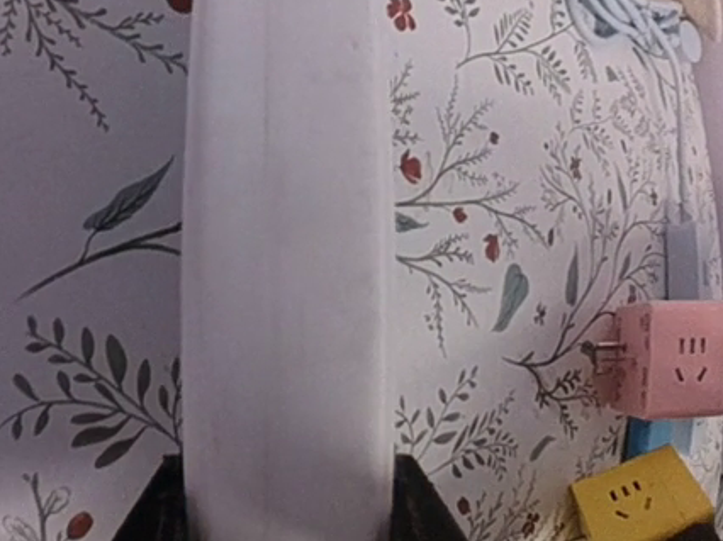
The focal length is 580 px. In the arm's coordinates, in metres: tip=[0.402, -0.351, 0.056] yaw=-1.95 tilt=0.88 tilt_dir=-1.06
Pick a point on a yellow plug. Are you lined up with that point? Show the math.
Yellow plug: pixel (644, 501)
Spot straight below the gripper: (164, 426)
Gap right in the picture ≈ 0.213 m
Gap up in the picture ≈ -0.072 m
Picture right, in the arm's axes = (cos(yaw), sin(yaw)) = (cos(-1.95), sin(-1.95)) = (-0.370, -0.929)
Picture up, in the arm's axes = (-sin(yaw), cos(yaw)) = (0.929, -0.370)
Move = gap right * picture right + gap up * picture up = 0.213 * (-0.370, -0.929) + (-0.072) * (0.929, -0.370) = (-0.146, -0.171) m
Goal = tip + move = (0.402, -0.351) + (-0.146, -0.171) = (0.256, -0.522) m
Length of the move = sqrt((-0.146)^2 + (-0.171)^2) = 0.225 m
Lined up (within 0.02 m)? 0.225 >= 0.02, so no
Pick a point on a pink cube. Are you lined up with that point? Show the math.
Pink cube: pixel (683, 355)
Spot straight below the gripper: (164, 426)
Gap right in the picture ≈ 0.237 m
Gap up in the picture ≈ -0.003 m
Picture right, in the arm's axes = (cos(yaw), sin(yaw)) = (cos(-1.95), sin(-1.95)) = (-0.370, -0.929)
Picture up, in the arm's axes = (-sin(yaw), cos(yaw)) = (0.929, -0.370)
Move = gap right * picture right + gap up * picture up = 0.237 * (-0.370, -0.929) + (-0.003) * (0.929, -0.370) = (-0.090, -0.219) m
Goal = tip + move = (0.402, -0.351) + (-0.090, -0.219) = (0.312, -0.570) m
Length of the move = sqrt((-0.090)^2 + (-0.219)^2) = 0.237 m
Lined up (within 0.02 m)? 0.237 >= 0.02, so no
